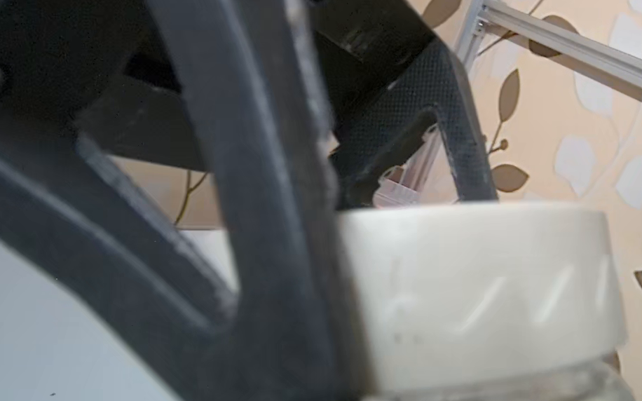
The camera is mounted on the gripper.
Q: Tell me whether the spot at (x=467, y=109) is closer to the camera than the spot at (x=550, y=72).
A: yes
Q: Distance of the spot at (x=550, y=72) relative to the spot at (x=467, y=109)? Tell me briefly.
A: Around 64.2 cm.
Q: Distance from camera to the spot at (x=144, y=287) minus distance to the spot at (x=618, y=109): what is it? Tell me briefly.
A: Depth difference is -50.6 cm.
